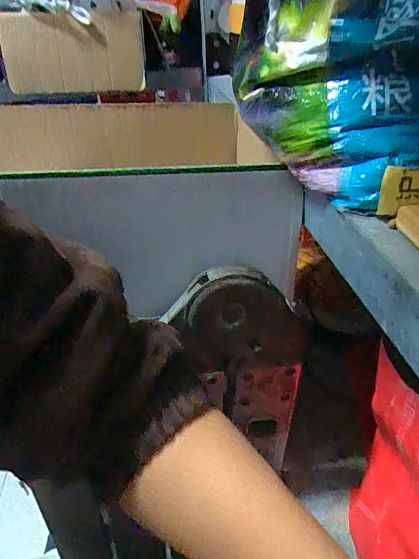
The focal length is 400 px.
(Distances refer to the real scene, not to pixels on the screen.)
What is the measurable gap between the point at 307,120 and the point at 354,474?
0.442 metres

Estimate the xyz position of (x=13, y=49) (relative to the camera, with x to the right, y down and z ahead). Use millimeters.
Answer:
(-320, -375, 638)

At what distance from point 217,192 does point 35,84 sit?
53.2 cm

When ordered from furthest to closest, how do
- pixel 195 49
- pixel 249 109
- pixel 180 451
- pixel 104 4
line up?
pixel 195 49
pixel 104 4
pixel 249 109
pixel 180 451

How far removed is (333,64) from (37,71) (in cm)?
59.2

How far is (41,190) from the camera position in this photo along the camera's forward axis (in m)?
0.297

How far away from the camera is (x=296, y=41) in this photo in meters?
0.246

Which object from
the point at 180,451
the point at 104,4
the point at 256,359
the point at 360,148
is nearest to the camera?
the point at 180,451

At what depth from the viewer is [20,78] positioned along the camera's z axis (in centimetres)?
65.5

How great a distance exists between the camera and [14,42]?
24.89 inches

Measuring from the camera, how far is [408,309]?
19.1 centimetres

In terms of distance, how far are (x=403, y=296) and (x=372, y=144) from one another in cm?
9.8

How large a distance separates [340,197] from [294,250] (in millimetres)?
97

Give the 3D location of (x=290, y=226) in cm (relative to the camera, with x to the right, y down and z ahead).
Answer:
(6.8, -4.4, 32.9)

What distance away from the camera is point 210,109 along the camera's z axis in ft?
1.723

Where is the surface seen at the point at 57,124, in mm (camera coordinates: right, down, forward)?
(-195, -199, 504)

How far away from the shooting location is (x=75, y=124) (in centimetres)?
50.6

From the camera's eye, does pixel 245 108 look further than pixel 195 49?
No

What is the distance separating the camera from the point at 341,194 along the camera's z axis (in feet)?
0.822

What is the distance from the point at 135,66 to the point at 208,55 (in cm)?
17.6

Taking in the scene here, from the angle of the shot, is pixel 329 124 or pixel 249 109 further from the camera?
pixel 249 109

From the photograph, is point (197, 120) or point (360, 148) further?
point (197, 120)

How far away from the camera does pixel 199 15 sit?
0.738 metres
